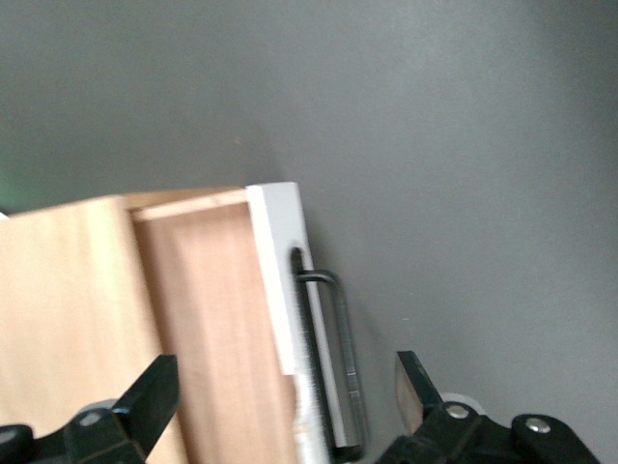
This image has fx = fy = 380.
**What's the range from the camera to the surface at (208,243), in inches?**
13.9 in.

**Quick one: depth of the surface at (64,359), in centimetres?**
31.7 cm.

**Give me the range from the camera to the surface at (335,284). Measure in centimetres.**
30.0 cm.

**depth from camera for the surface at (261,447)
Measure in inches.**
14.8 in.

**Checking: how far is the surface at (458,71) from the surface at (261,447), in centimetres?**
43.1 cm.

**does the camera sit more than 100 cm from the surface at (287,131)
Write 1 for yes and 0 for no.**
0

